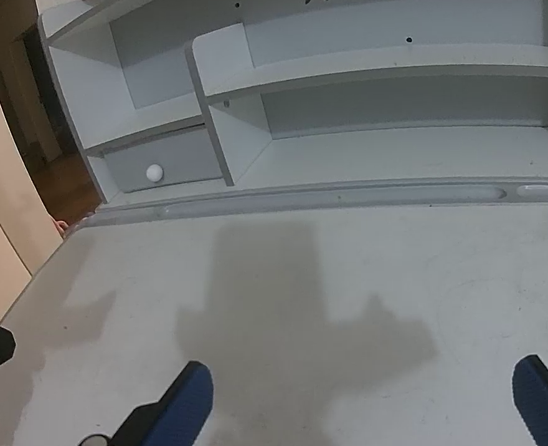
**Question:** Which is farther away in this picture, the point at column 442, row 184 or the point at column 144, row 232?
**Answer:** the point at column 144, row 232

**Question:** how much behind the point at column 192, row 327 is the point at column 275, row 148
**Answer:** roughly 10 inches

**Question:** depth check: the point at column 498, row 223 beyond the point at column 55, row 329?
**Answer:** no

**Question:** please estimate depth for the point at column 413, row 294
**Answer:** roughly 10 inches

**Question:** Measure how far the point at column 442, row 184 and the point at column 144, row 232 are from each other.
**Answer:** roughly 14 inches

**Question:** Taking depth into account, what's the distance between the point at column 275, row 148 and the point at column 498, row 223?
**Answer:** roughly 14 inches

